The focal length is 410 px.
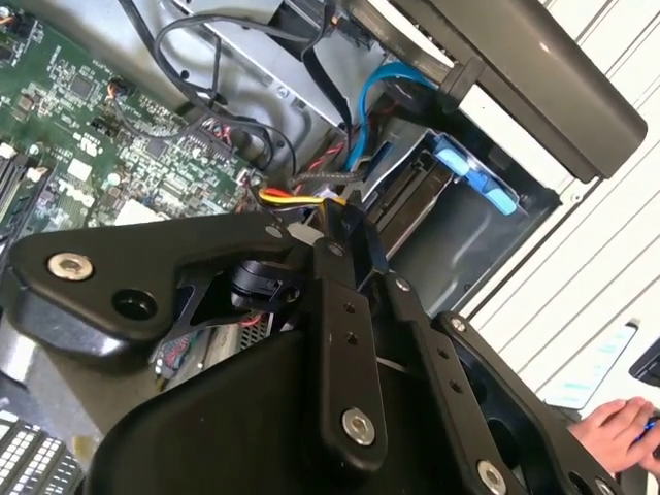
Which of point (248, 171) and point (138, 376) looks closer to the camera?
point (138, 376)

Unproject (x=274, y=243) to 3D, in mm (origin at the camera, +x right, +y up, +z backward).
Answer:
(-14, 1, -105)

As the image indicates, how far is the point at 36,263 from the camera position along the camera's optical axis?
64 mm

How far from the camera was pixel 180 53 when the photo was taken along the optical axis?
0.286 m

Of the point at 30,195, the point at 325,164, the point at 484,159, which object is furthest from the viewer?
the point at 30,195

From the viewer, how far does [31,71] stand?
27.0cm

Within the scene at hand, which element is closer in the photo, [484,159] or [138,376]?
[138,376]

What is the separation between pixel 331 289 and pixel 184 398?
4.1 centimetres

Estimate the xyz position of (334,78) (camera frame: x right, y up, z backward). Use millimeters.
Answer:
(3, 89, -216)

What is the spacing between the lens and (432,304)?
0.225 m

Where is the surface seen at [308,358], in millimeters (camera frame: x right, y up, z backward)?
(-4, -22, -80)

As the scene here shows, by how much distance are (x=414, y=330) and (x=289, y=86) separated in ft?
0.533

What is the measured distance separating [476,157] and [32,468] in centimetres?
39.6

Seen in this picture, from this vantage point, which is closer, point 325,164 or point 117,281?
point 117,281

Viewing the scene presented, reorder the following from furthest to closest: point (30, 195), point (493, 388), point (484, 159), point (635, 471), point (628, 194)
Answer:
point (635, 471), point (628, 194), point (30, 195), point (484, 159), point (493, 388)

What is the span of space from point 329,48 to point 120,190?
0.190 metres

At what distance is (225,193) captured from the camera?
1.031 ft

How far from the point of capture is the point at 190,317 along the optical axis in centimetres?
9.5

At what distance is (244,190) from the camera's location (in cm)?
31.5

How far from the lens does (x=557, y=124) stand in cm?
16.5

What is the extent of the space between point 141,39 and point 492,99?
235mm

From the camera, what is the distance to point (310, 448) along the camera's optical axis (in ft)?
0.203

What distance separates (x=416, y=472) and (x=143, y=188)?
295 mm
